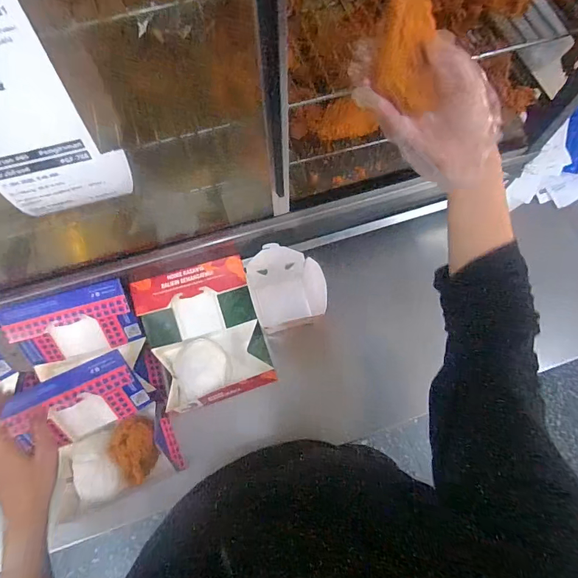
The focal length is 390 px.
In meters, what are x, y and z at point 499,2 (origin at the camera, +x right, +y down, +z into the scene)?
(0.239, -0.326, 0.444)

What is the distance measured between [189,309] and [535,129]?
58.4cm

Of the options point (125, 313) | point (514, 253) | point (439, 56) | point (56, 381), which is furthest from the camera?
point (125, 313)

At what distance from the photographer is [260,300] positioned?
0.677 meters

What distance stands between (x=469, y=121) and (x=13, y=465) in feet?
1.878

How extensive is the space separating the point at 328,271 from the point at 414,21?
1.454 ft

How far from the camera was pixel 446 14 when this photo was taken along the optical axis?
46.8cm

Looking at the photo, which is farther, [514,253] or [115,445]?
[115,445]

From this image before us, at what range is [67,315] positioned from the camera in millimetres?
575

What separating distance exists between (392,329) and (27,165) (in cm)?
61.1

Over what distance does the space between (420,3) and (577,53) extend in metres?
0.293

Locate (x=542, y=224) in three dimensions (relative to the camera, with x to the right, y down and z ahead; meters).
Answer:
(0.505, -0.128, 0.779)

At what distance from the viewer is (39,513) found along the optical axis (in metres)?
0.409

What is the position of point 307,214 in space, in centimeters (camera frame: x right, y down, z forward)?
(2.8, -11.4, 59.8)

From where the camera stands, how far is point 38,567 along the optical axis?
0.394m

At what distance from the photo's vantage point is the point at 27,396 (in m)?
0.500

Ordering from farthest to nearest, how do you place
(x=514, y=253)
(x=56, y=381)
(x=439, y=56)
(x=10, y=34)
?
1. (x=56, y=381)
2. (x=514, y=253)
3. (x=439, y=56)
4. (x=10, y=34)

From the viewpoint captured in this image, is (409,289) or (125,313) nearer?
(125,313)

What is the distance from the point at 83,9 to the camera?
285mm

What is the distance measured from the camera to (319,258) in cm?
73.0

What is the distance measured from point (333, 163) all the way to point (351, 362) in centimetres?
36.4

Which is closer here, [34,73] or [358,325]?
[34,73]

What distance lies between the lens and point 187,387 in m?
0.608
